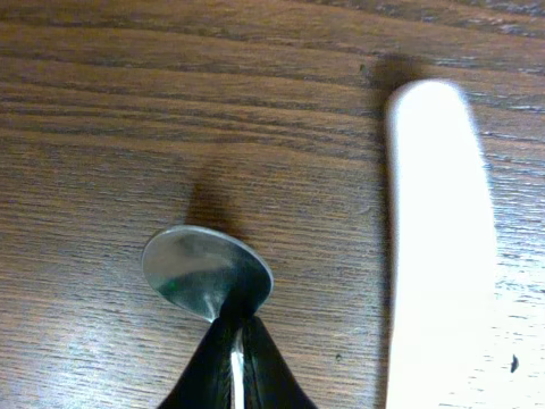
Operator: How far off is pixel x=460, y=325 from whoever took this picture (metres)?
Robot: 0.093
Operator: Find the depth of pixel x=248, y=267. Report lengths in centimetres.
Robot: 8.9
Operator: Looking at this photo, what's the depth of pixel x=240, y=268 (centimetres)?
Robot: 8.9
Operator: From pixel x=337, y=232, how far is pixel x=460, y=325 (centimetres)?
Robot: 3.9
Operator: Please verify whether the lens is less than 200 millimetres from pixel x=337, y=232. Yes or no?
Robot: yes
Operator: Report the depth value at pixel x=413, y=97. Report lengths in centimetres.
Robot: 7.5
